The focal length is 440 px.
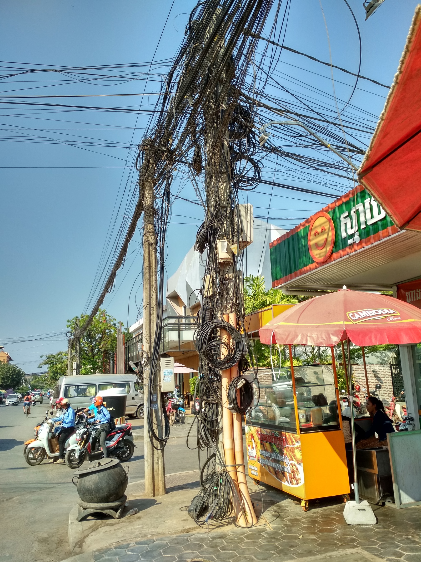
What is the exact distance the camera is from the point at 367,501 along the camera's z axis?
6047 mm

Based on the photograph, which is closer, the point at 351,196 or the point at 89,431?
the point at 351,196

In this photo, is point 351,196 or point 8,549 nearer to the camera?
point 8,549

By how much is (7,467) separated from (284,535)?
8.36 metres

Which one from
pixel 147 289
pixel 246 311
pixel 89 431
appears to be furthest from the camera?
pixel 246 311

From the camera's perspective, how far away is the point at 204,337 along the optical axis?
5.65m

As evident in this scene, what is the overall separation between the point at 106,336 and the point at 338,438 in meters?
30.7

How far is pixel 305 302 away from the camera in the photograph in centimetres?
609

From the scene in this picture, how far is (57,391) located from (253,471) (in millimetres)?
13876

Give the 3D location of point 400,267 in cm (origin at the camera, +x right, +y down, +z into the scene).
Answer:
(351, -25, 805)

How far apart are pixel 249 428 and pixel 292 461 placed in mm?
1522

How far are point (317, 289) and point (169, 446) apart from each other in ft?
24.2

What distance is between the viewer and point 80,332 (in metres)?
24.8

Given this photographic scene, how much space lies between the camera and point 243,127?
6.61m

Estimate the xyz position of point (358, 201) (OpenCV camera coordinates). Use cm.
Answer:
(240, -130, 707)

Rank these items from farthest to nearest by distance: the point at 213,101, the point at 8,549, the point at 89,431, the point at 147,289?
the point at 89,431 → the point at 147,289 → the point at 213,101 → the point at 8,549

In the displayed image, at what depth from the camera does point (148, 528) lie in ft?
18.1

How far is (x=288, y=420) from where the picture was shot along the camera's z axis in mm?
6402

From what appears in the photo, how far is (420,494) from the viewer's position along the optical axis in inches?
233

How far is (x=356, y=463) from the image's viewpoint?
5906 millimetres

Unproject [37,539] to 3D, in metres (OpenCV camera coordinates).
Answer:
(-2.25, 3.36, 5.66)

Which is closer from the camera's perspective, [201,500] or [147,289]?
[201,500]

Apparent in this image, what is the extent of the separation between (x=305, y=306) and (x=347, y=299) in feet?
1.97
